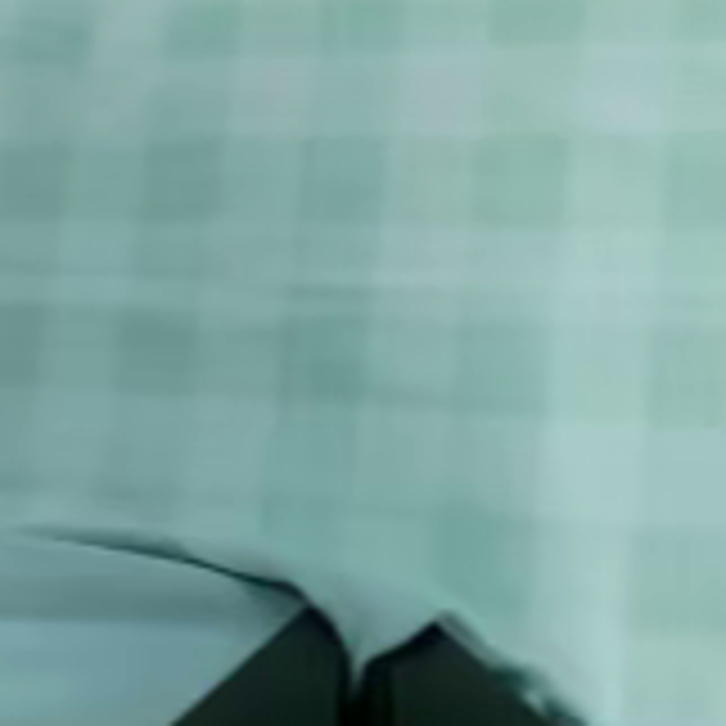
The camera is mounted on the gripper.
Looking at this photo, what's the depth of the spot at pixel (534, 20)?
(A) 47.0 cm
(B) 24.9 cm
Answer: A
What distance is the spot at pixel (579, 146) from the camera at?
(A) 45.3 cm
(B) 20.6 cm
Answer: A
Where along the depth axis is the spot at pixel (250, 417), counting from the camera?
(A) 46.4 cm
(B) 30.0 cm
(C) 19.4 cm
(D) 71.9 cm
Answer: A
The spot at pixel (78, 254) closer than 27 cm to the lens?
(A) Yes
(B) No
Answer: B
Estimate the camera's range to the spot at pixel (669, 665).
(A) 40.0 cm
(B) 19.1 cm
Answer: A
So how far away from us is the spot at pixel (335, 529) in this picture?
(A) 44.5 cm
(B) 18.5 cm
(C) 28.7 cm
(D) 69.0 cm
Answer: A
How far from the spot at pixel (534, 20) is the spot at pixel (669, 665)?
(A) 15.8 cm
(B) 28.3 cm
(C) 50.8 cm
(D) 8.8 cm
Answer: B
